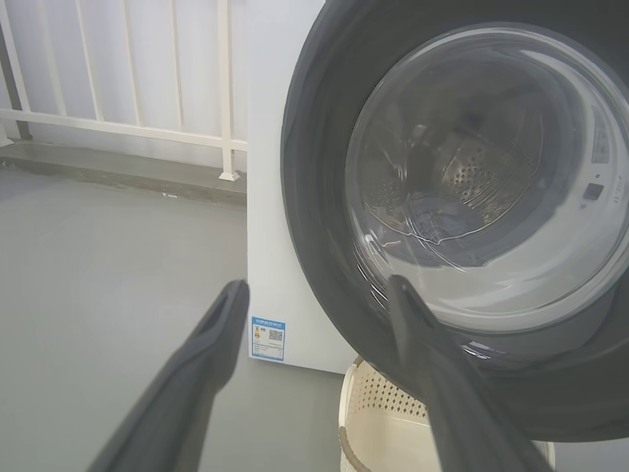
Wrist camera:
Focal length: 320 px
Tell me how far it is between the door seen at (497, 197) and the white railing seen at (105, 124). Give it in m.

1.338m

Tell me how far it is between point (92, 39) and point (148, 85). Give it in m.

0.228m

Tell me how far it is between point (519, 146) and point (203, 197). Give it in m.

1.070m

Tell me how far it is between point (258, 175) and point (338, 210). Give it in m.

0.126m

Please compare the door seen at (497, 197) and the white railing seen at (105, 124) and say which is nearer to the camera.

The door

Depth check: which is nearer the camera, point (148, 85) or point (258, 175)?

Point (258, 175)

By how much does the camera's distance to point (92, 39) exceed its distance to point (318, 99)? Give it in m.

0.659m

